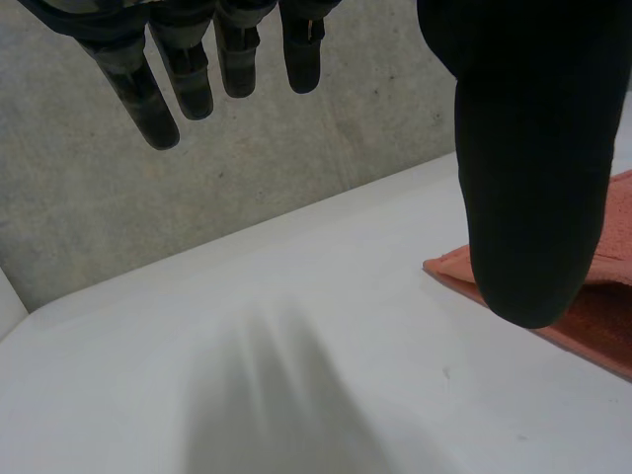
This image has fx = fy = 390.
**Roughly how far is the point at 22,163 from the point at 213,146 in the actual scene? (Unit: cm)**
Approx. 27.6 centimeters

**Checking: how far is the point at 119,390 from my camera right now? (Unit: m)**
Approx. 0.299 meters

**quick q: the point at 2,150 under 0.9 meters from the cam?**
Yep

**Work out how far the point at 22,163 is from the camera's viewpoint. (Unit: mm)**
Approx. 564 millimeters

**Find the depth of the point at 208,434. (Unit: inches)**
Approx. 8.9 inches

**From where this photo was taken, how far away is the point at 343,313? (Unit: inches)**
Approx. 12.3 inches

